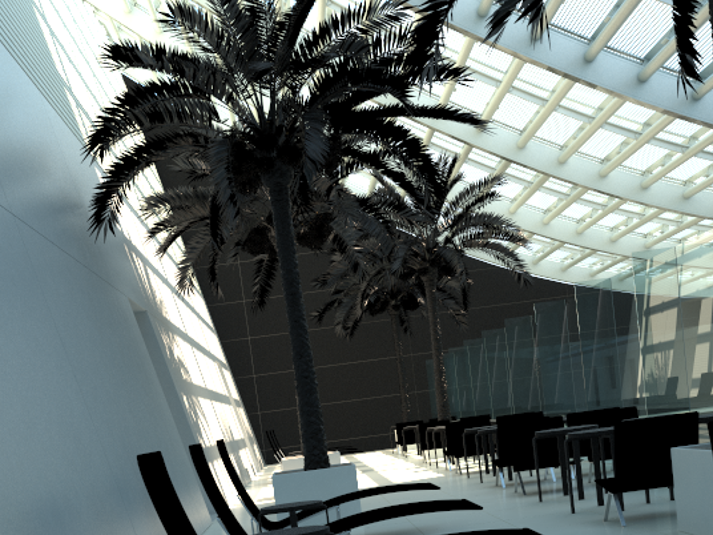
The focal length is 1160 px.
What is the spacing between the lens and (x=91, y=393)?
33.3ft

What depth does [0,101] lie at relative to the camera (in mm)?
11655

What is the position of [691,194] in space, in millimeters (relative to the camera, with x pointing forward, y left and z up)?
(26588, -7235, 1468)

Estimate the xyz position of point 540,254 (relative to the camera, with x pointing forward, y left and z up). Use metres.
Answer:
(37.69, -5.74, 0.32)

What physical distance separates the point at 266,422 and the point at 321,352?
294 centimetres

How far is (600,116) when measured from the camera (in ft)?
76.5

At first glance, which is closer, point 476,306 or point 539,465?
point 539,465

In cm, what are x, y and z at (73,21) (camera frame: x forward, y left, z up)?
(2638, 600, 503)

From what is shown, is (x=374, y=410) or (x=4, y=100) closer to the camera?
(x=4, y=100)

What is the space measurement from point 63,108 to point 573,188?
52.2 ft

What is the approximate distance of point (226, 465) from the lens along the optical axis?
10866 mm

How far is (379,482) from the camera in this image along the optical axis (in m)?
20.3

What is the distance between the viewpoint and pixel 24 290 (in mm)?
9046

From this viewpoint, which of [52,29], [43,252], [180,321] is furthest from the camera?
[180,321]

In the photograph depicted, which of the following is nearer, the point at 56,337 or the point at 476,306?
the point at 56,337

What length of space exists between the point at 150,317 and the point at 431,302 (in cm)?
1058

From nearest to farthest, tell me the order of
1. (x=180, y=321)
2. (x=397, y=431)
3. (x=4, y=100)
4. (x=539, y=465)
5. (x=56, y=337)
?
1. (x=56, y=337)
2. (x=4, y=100)
3. (x=539, y=465)
4. (x=180, y=321)
5. (x=397, y=431)

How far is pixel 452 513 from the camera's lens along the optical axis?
41.8ft

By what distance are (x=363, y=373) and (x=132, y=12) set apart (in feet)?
42.8

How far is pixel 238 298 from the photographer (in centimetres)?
3892

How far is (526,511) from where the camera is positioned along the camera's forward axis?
11.9 metres

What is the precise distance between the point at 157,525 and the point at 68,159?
20.2 feet

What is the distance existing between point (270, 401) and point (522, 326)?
1753 cm
